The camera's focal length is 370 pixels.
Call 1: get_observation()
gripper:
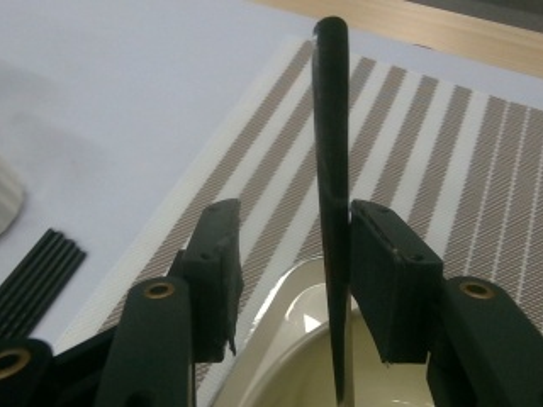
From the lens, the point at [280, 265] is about 192 millimeters away.
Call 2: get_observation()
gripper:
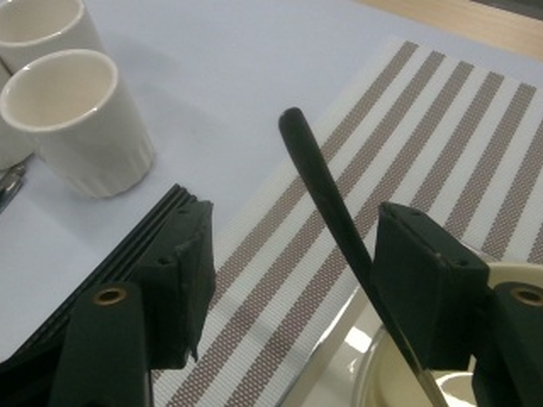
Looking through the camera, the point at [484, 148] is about 247 millimeters away.
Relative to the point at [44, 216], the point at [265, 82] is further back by 56 millimeters.
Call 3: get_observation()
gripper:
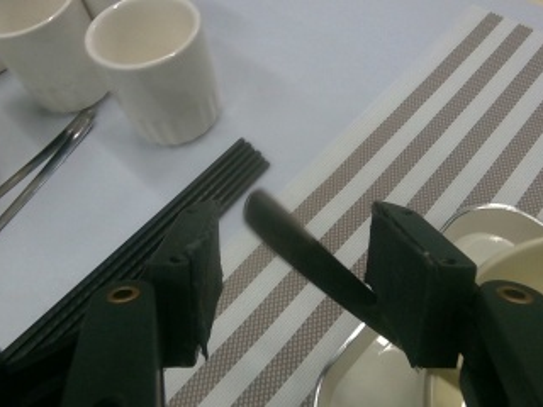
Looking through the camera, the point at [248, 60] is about 279 millimeters away.
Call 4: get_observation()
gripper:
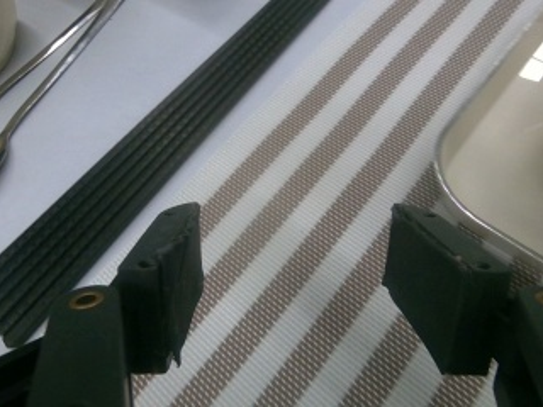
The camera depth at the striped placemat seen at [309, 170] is 168 millimeters.
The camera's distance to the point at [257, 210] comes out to 161 millimeters.
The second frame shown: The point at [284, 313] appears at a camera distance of 196 millimeters.
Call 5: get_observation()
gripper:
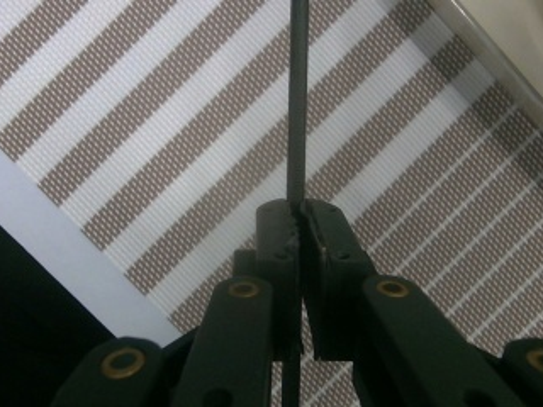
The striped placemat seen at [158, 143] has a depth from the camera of 133 millimeters.
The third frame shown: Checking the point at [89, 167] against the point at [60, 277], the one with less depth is the point at [60, 277].
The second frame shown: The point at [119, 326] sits 60 millimeters from the camera.
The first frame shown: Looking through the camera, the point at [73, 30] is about 299 millimeters away.
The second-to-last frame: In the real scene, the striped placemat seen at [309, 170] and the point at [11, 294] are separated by 139 millimeters, point to point.
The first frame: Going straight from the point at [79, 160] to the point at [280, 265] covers 144 millimeters.
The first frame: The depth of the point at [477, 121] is 241 millimeters.
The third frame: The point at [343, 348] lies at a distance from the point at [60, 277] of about 158 millimeters.
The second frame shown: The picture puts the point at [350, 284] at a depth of 202 millimeters.
